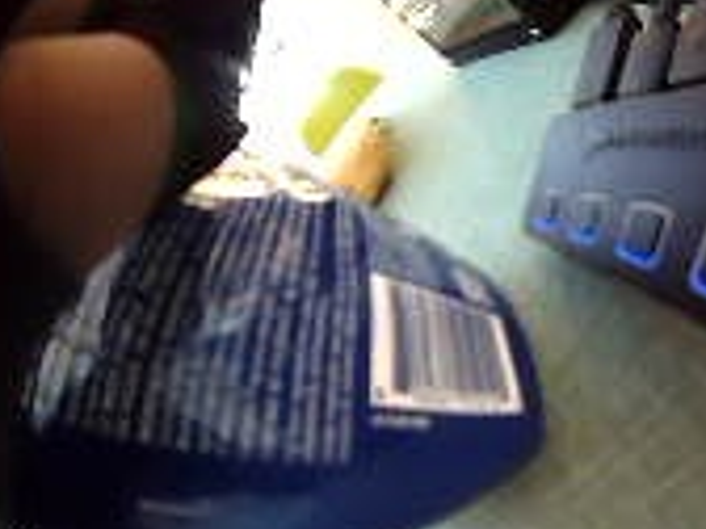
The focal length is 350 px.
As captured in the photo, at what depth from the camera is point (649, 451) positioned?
5.1cm

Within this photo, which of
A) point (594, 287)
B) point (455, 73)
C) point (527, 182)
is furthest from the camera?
point (455, 73)

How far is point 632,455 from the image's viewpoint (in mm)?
54

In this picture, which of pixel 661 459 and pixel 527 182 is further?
pixel 527 182

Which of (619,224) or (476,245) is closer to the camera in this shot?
(619,224)

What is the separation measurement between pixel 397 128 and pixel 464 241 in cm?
23.2

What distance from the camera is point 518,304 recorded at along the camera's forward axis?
4.37 inches

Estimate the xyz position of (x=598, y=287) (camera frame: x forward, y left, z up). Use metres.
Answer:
(0.085, -0.073, -0.005)

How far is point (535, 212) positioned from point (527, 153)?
7.1 centimetres

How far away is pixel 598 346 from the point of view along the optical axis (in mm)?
77

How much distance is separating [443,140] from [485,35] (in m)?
0.091

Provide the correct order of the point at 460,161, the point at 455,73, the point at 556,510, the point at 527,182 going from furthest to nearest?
the point at 455,73, the point at 460,161, the point at 527,182, the point at 556,510

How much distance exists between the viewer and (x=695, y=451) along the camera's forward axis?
41 mm

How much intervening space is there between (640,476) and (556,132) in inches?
4.01

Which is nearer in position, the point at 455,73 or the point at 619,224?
the point at 619,224

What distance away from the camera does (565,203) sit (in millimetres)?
80

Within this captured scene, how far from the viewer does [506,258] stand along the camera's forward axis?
5.02 inches

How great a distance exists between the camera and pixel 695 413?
0.146 ft

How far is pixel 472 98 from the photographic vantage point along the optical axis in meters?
0.233

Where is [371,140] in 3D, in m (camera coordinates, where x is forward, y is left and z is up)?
(0.249, -0.010, 0.092)

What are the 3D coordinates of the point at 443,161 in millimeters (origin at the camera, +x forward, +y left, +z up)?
(218, -56, 69)

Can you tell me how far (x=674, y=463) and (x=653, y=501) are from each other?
0.011 metres

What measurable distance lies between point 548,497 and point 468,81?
0.294 metres
